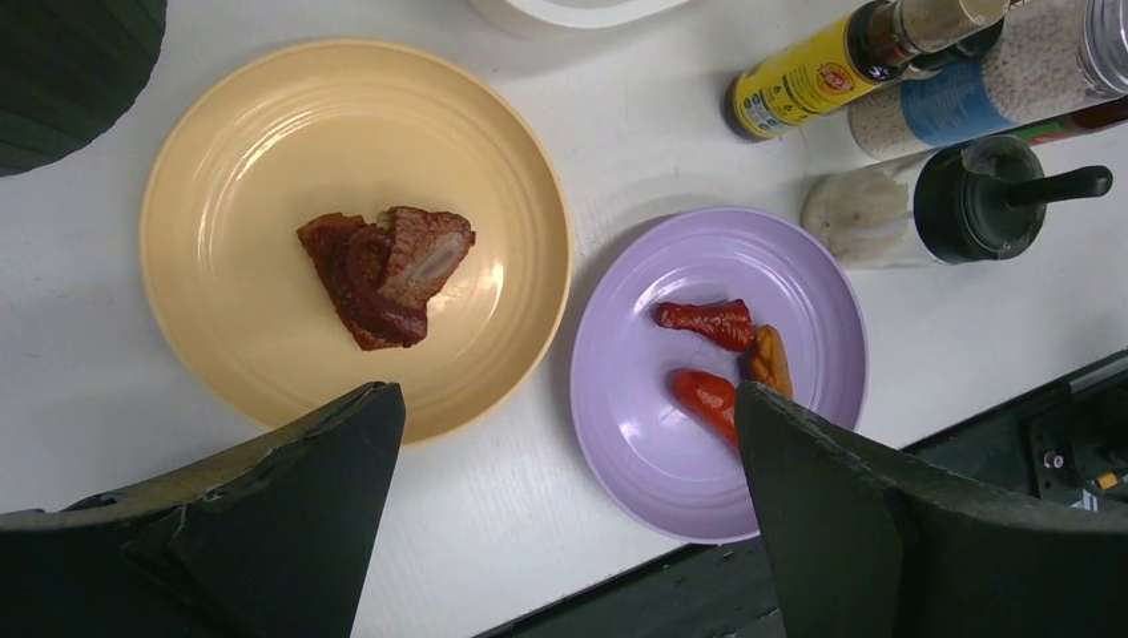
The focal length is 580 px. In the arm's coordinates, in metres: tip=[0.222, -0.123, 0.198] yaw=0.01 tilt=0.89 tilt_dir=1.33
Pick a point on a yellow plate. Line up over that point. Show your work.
Yellow plate: at (350, 126)
Spot straight below the gripper: (475, 349)
Gap right in the image ~ -0.064 m
Gap up in the image ~ 0.115 m
Image right, in the arm's axes = (cos(yaw), sin(yaw)) = (cos(0.01), sin(0.01)) = (1.000, 0.010)
Image up, in the arm's axes = (-sin(yaw), cos(yaw)) = (-0.010, 1.000)
Move = gap right * image right + gap up * image up = -0.064 * (1.000, 0.010) + 0.115 * (-0.010, 1.000) = (-0.065, 0.114) m
Goal = tip + move = (0.222, -0.123) + (-0.065, 0.114) = (0.157, -0.009) m
Length of the move = sqrt((-0.065)**2 + 0.114**2) = 0.131 m
Lined up before the move (within 0.02 m)? 0.131 >= 0.02, so no
